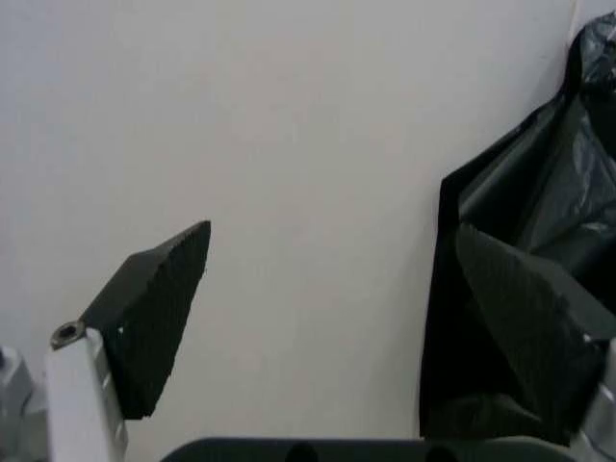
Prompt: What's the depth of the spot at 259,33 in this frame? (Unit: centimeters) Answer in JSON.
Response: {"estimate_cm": 37}

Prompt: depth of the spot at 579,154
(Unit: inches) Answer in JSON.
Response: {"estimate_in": 14}

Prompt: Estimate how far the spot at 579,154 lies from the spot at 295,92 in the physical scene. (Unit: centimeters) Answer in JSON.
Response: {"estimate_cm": 34}

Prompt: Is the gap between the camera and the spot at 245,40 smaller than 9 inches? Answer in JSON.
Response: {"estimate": false}

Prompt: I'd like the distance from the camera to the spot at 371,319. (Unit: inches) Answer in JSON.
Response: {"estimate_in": 17}

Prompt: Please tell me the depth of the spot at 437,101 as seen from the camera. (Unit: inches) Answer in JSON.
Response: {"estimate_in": 15}

